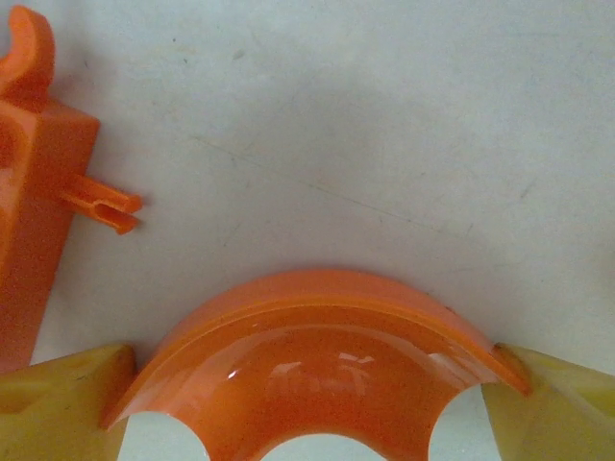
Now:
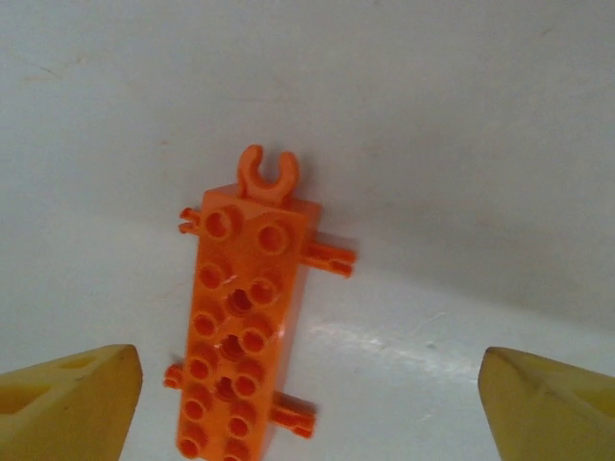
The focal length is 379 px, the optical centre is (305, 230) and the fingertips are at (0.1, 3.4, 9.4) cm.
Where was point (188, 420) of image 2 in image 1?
out of view
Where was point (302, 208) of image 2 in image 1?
[57, 115]
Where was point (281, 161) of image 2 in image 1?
[11, 20]
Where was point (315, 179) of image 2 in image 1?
[96, 80]
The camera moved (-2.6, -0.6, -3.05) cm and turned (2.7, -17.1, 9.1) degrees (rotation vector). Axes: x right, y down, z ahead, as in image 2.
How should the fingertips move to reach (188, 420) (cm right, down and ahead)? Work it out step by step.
Same point in image 1: out of view, so can't triangulate
Estimated depth ≈ 13.0 cm
Right of the camera = (x − centre x) × depth / focal length = (188 − 305) × 13.0 / 379 = -4.0 cm
Down from the camera = (y − centre y) × depth / focal length = (420 − 230) × 13.0 / 379 = 6.5 cm
Offset = (right, down, depth) − fingertips = (-4.0, 6.5, 13.0) − (0.1, 3.4, 9.4) = (-4.1, 3.1, 3.6) cm
Between the fingers? no
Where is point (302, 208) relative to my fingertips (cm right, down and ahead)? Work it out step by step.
Same point in image 1: (57, 115)
Lens distortion: small
Without the rotation = (57, 115) rotated by (-2.7, 17.1, -9.1) degrees = (186, 175)
Shift in x = 186 − 302 = -116 px
Pixels from centre = 186 − 305 = -119 px
Depth = (focal length × move right − pixels from centre × move ahead) / shift = (379 × (-2.6) − (-119) × (-3.05)) / (-116) = (-985.4 − 362.95) / (-116) = -1348.35 / (-116) = 11.6 cm
Right of the camera = (x − centre x) × depth / focal length = (302 − 305) × 11.6 / 379 = -0.1 cm
Down from the camera = (y − centre y) × depth / focal length = (208 − 230) × 11.6 / 379 = -0.7 cm
Offset = (right, down, depth) − fingertips = (-0.1, -0.7, 11.6) − (0.1, 3.4, 9.4) = (-0.2, -4.1, 2.2) cm
Between the fingers? no
